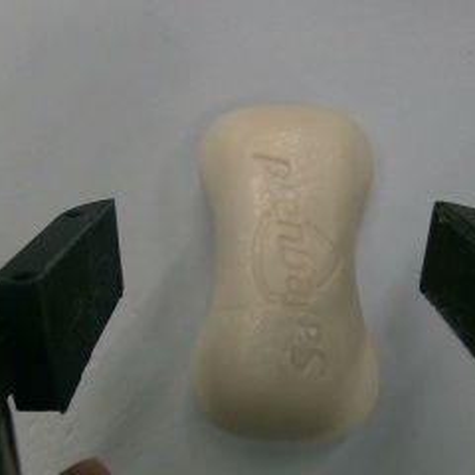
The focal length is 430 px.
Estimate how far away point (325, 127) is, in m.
0.116
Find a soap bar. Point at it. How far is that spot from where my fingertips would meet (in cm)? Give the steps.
Where the fingertips would meet: pixel (264, 219), depth ≈ 10.8 cm
Soap bar: pixel (284, 359), depth ≈ 10.4 cm
Forward = object depth - fingertip depth = 10.4 - 10.8 = -0.4 cm
Right of the fingertips ≈ 0.5 cm
Down from the fingertips ≈ 3.4 cm
Distance = √(forward² + right² + down²) = √((-0.4)² + 0.5² + 3.4²) = 3.5 cm
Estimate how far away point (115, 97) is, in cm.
14.8
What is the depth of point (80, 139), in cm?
14.5
